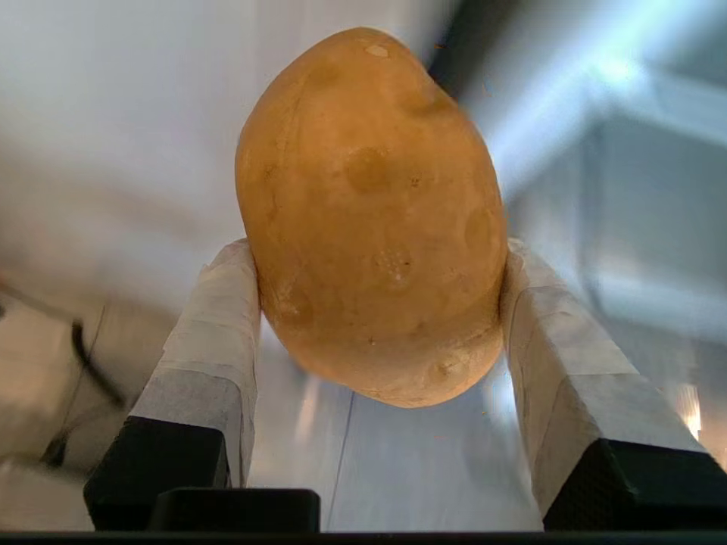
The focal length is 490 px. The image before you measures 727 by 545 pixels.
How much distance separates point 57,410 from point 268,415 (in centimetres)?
46.1

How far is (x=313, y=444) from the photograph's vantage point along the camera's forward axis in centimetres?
114.4

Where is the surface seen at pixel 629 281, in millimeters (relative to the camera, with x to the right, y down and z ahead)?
(236, 9, 443)

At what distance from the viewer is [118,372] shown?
1074 mm

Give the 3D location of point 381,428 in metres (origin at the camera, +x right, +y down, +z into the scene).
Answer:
(0.041, 0.378, 1.179)

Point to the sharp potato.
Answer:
(372, 220)

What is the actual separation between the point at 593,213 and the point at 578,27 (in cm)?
20.9

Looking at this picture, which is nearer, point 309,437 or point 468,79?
point 468,79

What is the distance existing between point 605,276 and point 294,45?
332mm

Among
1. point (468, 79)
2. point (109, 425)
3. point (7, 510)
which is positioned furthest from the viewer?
point (109, 425)

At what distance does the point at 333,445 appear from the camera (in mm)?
1151

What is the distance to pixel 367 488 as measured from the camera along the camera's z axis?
3.755ft

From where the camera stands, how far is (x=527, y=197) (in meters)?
0.415

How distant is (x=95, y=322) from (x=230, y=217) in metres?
0.782

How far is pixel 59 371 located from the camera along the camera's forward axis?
1049 mm

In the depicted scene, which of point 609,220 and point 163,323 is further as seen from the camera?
point 163,323

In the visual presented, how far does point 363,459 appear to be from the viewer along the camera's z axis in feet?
3.791

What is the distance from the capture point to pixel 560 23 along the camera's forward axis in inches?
9.71
